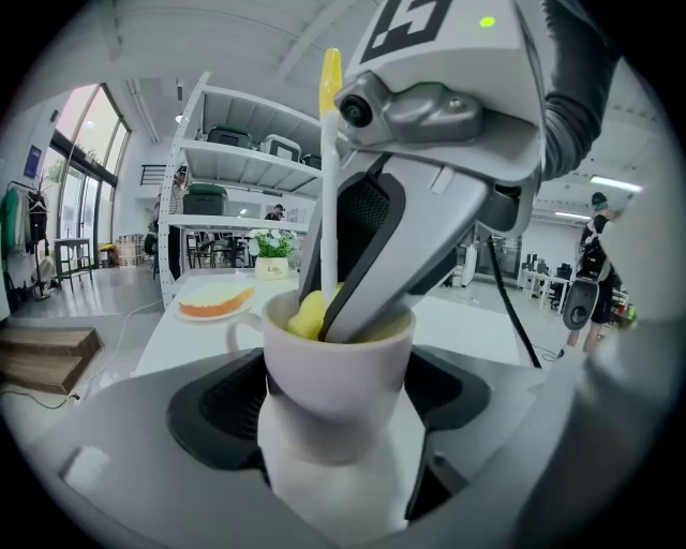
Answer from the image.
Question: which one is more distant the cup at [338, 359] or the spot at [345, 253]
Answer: The spot at [345, 253] lies farther out.

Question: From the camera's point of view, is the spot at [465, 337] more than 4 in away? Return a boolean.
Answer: true

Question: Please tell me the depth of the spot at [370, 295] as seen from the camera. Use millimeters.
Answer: Around 81 mm.

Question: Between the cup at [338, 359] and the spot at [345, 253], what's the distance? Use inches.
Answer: I get 3.8 in.

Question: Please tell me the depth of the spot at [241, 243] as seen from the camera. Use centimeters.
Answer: Close to 410.7 cm.

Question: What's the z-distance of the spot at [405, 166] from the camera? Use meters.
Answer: Estimated at 0.077 m.

